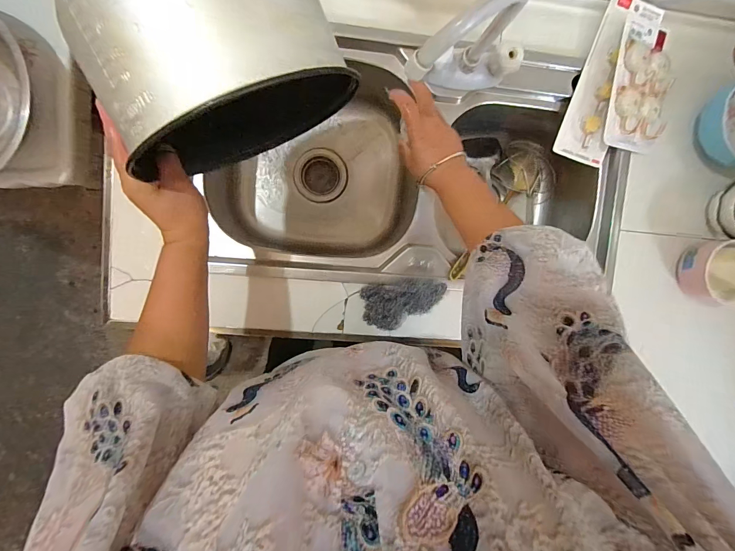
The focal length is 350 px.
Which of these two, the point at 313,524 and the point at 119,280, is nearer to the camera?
the point at 313,524

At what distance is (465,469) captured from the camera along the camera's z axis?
0.215 m

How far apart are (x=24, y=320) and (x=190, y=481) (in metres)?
1.511

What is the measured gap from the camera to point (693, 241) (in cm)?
59.9

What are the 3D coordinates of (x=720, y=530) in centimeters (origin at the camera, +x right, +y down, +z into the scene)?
(16.7, 12.1, 16.9)

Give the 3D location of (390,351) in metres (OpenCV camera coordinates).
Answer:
(0.023, 0.074, 0.346)

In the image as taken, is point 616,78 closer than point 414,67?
No

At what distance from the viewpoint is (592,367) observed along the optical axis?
273 mm

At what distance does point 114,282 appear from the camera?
21.78 inches

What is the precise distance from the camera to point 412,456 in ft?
0.736

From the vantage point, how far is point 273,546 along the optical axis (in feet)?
0.611

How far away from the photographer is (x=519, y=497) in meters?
0.205

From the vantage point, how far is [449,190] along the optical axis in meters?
0.449

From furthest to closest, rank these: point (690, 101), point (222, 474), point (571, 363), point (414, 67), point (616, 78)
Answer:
point (690, 101) → point (616, 78) → point (414, 67) → point (571, 363) → point (222, 474)

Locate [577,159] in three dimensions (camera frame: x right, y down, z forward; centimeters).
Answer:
(36.0, -20.0, 60.1)

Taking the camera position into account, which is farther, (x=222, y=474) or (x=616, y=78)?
(x=616, y=78)

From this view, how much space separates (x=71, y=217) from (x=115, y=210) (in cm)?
90.6

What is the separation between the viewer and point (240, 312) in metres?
0.576

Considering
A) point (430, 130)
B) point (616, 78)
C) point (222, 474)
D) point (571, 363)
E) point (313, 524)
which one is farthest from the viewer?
point (616, 78)

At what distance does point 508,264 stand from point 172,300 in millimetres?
349

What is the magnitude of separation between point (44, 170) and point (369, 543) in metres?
0.689

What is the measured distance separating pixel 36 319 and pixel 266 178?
45.83 inches

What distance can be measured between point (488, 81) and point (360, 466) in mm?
565
